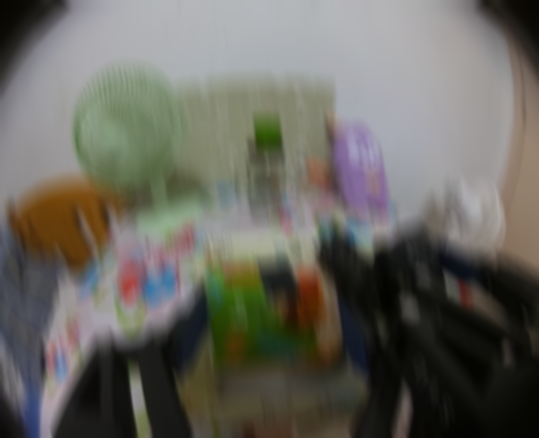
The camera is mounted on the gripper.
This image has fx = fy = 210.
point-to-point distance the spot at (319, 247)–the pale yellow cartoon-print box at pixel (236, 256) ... 114 mm
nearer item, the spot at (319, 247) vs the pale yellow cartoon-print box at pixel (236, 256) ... the spot at (319, 247)
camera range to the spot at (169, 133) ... 259 mm
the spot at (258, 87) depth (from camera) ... 392 mm
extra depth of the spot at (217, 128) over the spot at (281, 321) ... 347 mm
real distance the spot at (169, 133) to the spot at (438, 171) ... 827 mm
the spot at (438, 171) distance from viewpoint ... 554 mm
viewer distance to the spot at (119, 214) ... 482 mm
